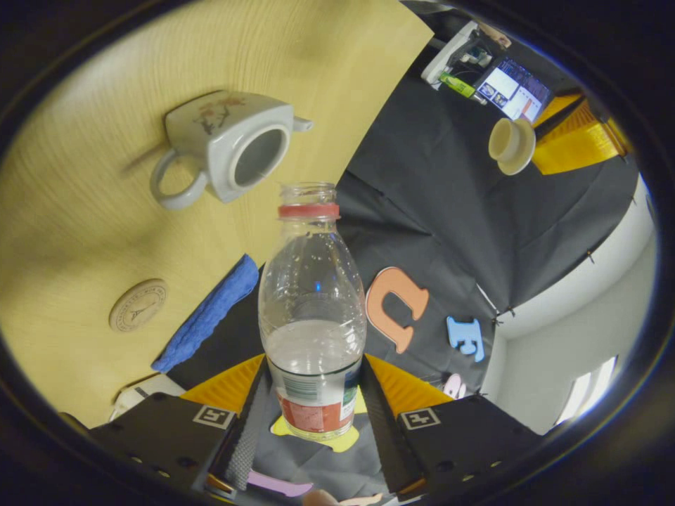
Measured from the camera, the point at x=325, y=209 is 4.2 in away.
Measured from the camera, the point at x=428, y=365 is 25.1 in away.
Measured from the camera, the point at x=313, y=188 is 4.2 in away.
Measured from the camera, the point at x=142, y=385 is 9.1 in away.
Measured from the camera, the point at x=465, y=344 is 27.8 in away.
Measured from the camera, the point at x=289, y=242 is 4.3 in away.
